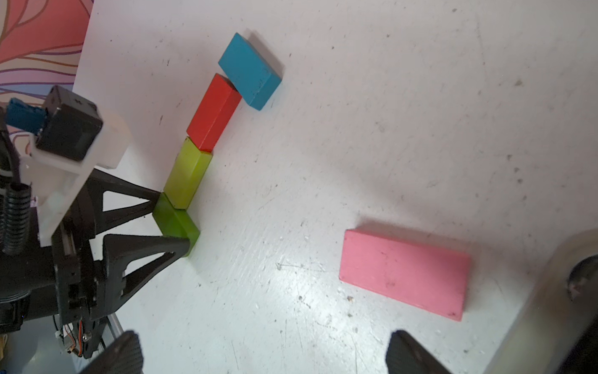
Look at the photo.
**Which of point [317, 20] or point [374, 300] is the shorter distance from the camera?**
Point [374, 300].

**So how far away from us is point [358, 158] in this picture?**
Approximately 18.7 centimetres.

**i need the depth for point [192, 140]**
It's about 25.9 centimetres away.

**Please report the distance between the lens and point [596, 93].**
About 13.5 centimetres.

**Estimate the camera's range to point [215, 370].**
Close to 23.8 centimetres.

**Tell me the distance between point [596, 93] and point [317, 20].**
Best guess: 15.7 centimetres.

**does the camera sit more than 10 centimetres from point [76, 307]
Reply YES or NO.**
YES.

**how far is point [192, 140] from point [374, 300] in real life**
Just about 19.8 centimetres.

